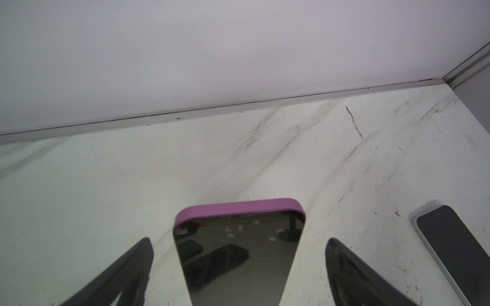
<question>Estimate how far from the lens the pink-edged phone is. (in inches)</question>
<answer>3.6 in.</answer>
